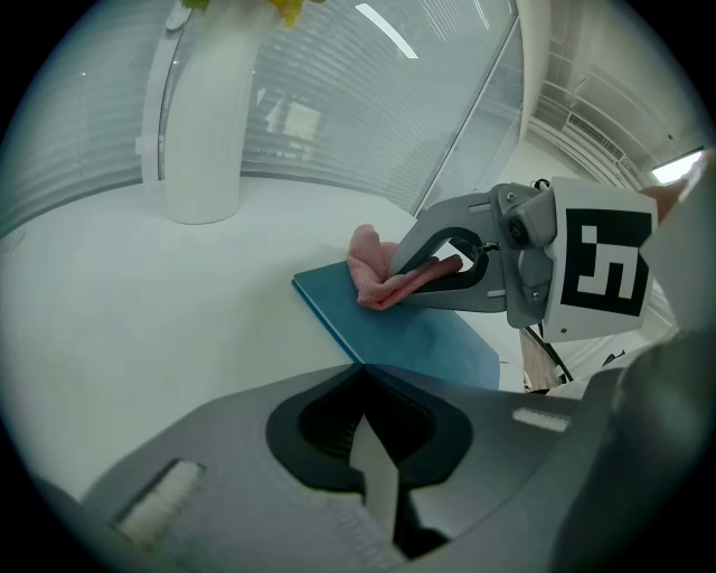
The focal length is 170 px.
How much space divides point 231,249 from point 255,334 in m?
0.105

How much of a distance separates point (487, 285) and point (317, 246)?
0.192 meters

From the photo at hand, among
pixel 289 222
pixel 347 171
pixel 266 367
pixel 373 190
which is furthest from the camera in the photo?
pixel 373 190

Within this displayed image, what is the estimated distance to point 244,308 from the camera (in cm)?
11.8

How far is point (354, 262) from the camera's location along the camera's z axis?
0.175m

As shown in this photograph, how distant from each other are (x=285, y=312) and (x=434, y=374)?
0.141 meters

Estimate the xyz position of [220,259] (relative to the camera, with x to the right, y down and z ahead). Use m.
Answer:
(-0.135, -0.023, 0.139)

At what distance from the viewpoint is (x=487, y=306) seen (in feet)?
0.382

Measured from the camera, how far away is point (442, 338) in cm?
17.2

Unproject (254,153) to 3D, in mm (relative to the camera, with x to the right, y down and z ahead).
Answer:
(-234, -292, 292)

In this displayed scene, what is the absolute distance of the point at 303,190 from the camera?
0.361 metres

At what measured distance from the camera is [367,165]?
51.6cm

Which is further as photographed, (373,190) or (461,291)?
(373,190)

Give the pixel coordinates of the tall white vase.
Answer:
(201,122)

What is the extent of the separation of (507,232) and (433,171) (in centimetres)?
94.0

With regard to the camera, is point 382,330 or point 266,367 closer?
point 266,367

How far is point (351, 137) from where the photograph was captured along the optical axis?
16.02 inches

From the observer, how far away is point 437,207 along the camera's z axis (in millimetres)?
120
